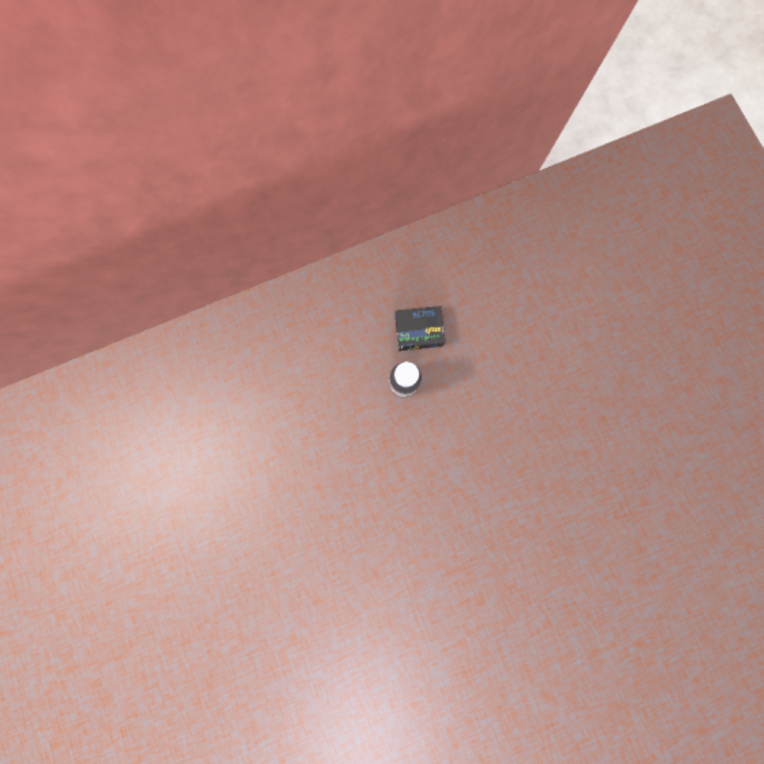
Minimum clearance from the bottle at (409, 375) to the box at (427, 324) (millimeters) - 30 millimeters
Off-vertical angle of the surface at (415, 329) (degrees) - 90 deg
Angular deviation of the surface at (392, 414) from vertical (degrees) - 90 deg
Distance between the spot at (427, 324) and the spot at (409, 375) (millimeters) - 123 millimeters
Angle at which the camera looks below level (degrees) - 83 deg
